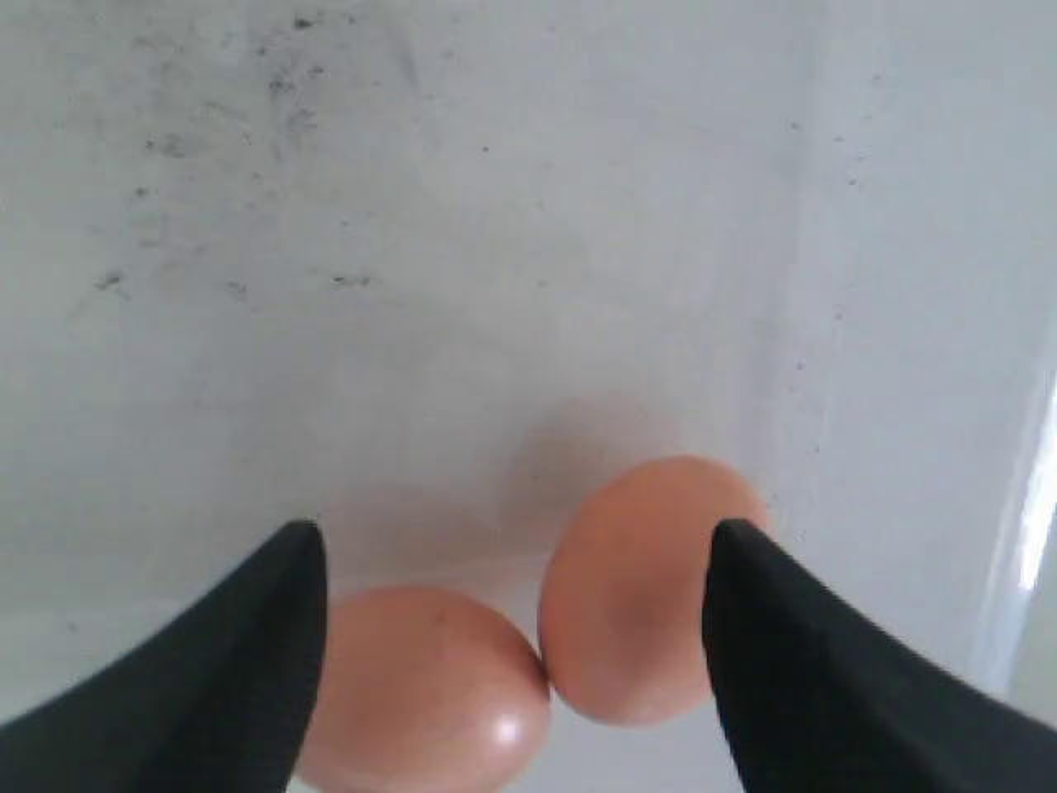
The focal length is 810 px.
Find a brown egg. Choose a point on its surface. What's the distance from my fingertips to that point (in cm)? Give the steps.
Where the fingertips would meet: pixel (522, 580), depth ≈ 12.0 cm
Brown egg: pixel (621, 602), depth ≈ 13.6 cm
Ahead = object depth − fingertip depth = 13.6 − 12.0 = 1.6 cm
Right of the fingertips ≈ 1.6 cm
Down from the fingertips ≈ 0.8 cm
Distance = √(ahead² + right² + down²) = √(1.6² + 1.6² + 0.8²) = 2.4 cm
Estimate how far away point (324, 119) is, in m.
0.15
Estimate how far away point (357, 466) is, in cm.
17.3
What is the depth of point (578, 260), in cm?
16.8
